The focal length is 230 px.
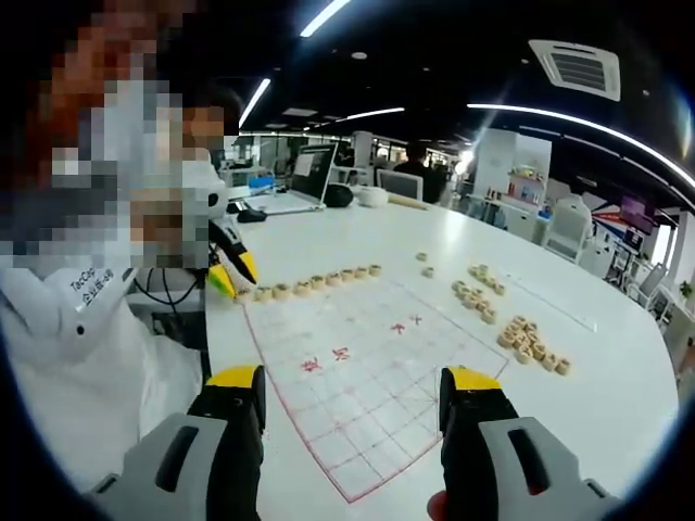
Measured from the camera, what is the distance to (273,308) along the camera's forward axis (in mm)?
299

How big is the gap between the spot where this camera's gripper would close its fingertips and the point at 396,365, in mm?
123

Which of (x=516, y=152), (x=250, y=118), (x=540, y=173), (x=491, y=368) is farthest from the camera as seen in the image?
(x=250, y=118)

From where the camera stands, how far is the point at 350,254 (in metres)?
0.496

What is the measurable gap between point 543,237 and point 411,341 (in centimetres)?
328.1

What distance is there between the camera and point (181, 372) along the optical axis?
0.213 m

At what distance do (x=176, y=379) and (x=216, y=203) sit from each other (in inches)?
9.92

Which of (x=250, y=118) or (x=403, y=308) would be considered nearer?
(x=403, y=308)

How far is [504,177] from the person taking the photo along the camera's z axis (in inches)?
150.04

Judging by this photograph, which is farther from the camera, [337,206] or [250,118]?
[250,118]

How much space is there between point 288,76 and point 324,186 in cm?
395.9

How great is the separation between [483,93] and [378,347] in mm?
4596

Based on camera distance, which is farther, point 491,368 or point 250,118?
point 250,118

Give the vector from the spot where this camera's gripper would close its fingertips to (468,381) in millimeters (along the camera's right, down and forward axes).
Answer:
(44, 2, -39)

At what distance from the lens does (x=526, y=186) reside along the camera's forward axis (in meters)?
2.877

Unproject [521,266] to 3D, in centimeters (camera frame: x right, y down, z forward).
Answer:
(49.1, 1.4, 53.2)

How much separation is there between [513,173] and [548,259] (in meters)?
3.550

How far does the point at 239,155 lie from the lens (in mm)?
4722

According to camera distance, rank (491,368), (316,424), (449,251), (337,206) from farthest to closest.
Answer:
(337,206), (449,251), (491,368), (316,424)

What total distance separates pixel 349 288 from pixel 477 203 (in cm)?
430.6

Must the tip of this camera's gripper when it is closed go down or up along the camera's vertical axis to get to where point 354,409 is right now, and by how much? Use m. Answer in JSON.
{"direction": "down", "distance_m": 0.079}

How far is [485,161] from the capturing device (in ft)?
13.588

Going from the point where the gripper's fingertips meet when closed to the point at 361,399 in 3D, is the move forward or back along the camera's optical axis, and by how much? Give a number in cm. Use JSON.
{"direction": "forward", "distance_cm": 5.9}

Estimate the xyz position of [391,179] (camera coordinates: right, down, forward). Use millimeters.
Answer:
(301, -637, 1678)

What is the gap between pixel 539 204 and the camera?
107.21 inches

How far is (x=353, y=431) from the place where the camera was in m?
0.155

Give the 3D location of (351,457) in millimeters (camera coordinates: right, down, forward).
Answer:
(-1, 155, 132)
